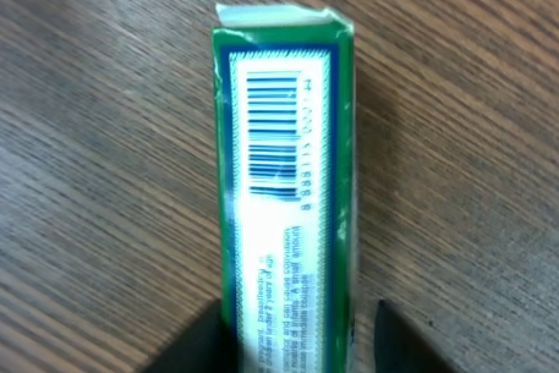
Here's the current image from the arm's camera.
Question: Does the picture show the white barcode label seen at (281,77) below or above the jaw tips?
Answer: Above

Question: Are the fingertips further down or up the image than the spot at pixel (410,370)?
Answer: Up

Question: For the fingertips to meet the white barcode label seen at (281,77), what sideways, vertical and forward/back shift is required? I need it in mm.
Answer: Left by 3mm, up by 58mm, back by 4mm

